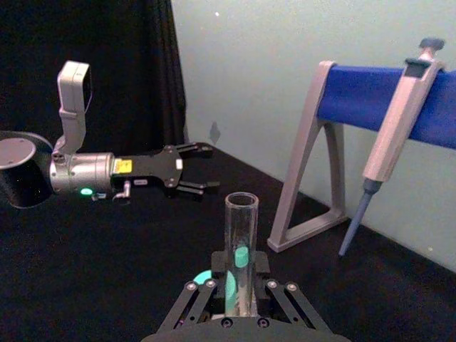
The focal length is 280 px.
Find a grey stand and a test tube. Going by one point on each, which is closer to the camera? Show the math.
Grey stand: at (283, 238), depth ≈ 42.8 cm
Test tube: at (239, 274), depth ≈ 13.9 cm
Comparison: 13.9 < 42.8
Closer to the camera: test tube
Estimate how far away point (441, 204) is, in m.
0.379
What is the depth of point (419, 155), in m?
0.387
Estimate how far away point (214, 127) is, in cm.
86.5
